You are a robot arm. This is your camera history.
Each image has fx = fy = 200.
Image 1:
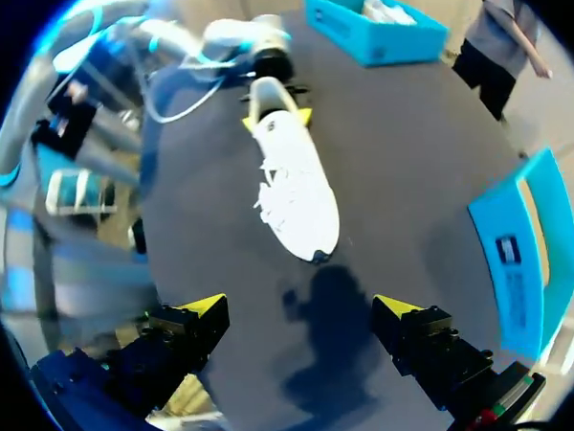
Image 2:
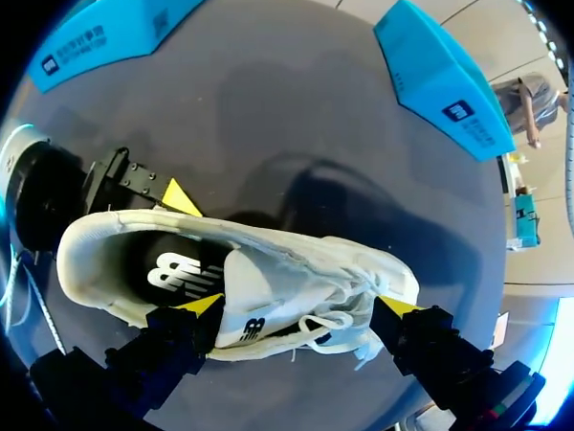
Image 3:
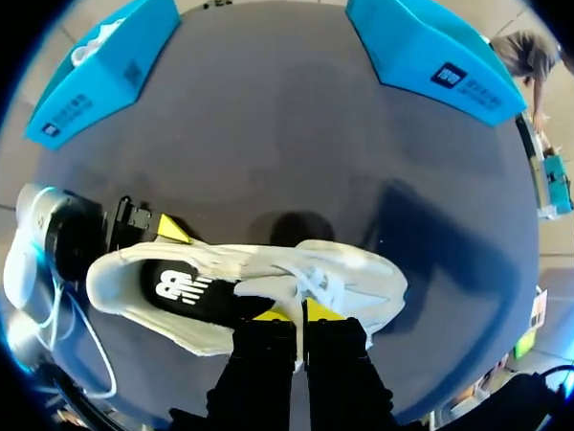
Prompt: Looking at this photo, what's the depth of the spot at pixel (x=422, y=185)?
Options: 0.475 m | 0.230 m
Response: 0.230 m

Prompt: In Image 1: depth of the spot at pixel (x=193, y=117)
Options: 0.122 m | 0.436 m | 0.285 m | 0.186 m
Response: 0.436 m

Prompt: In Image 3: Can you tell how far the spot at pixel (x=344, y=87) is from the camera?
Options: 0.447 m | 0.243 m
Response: 0.243 m

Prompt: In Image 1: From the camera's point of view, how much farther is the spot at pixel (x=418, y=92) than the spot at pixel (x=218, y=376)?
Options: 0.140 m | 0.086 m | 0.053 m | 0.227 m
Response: 0.053 m

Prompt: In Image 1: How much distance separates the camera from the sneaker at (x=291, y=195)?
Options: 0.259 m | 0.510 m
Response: 0.259 m

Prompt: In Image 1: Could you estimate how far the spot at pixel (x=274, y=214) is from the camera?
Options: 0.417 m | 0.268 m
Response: 0.268 m

